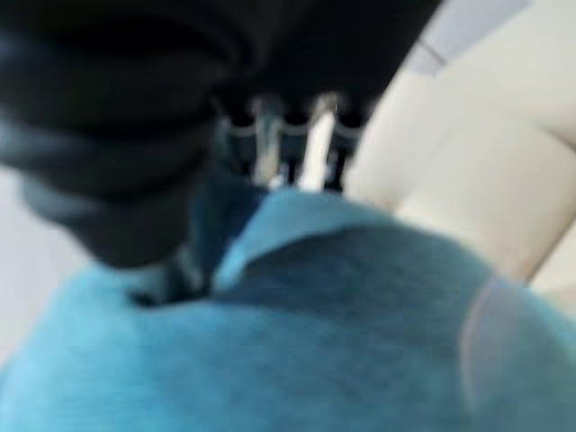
Measure the straight-line distance from the spot at (230,343) to the spot at (57,326). I need it in meters. Roughly is fine.
Around 0.06 m.
Judging from the image, how far is the spot at (139,265) from the spot at (320,331)? I need it in meters. Roughly is fine.
Roughly 0.06 m in a straight line.
The spot at (49,178) is how far from the camera? I need it in meters. Roughly is fine.
Its depth is about 0.06 m.
please estimate depth for the spot at (139,265)
I need it in meters. Roughly is fine.
I'd estimate 0.09 m.
